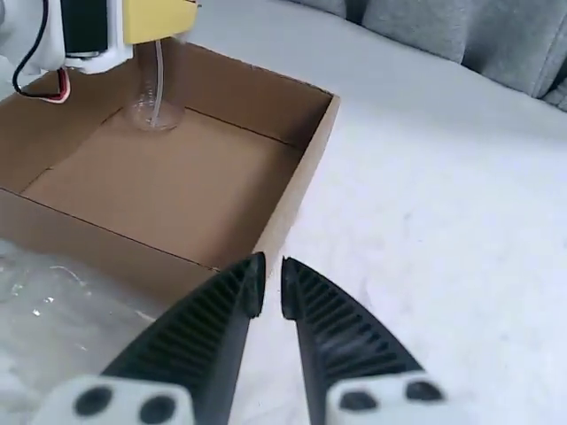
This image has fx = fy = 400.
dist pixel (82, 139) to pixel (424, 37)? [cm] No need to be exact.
33
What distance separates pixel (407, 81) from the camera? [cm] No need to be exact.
40
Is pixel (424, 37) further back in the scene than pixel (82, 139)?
Yes.
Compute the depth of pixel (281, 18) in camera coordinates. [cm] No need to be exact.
43
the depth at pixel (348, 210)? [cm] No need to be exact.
27
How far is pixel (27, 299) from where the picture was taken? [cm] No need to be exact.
19
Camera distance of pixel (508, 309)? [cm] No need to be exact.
25
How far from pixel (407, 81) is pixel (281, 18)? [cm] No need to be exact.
15
